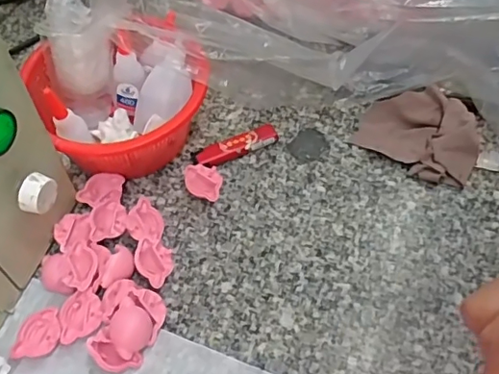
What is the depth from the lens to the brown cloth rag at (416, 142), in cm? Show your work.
Edge pixels: (368, 107), (475, 165)
Physical span parallel to the image plane ≈ 10.2 cm
Span in the image = √((475 − 368)² + (165 − 107)²) = 122 px
Focal length ≈ 540 px
Distance from the camera = focal length × physical span ÷ span in the image = 540 × 10.2 ÷ 122 = 45.1 cm
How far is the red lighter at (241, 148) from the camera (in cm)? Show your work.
Edge pixels: (195, 162), (276, 132)
Physical span parallel to the image plane ≈ 7.4 cm
Span in the image = √((276 − 195)² + (162 − 132)²) = 86 px
Distance from the camera = focal length × physical span ÷ span in the image = 540 × 7.4 ÷ 86 = 46.5 cm
